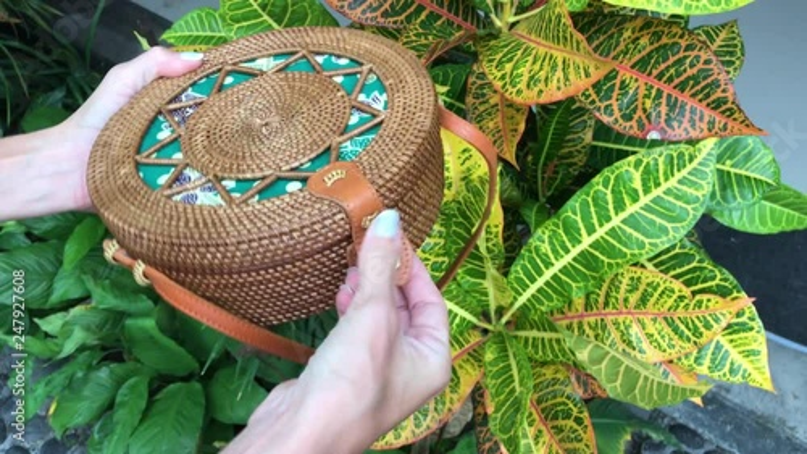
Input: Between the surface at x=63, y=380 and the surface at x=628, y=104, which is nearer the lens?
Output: surface at x=628, y=104
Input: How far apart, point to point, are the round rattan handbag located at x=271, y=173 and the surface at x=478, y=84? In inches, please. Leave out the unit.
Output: 7.9
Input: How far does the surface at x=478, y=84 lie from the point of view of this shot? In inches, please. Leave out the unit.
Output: 32.1
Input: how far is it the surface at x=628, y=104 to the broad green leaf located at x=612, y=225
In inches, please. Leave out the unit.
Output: 3.0
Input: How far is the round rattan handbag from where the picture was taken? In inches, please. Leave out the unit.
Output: 26.1
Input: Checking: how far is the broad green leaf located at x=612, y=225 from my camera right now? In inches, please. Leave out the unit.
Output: 29.4
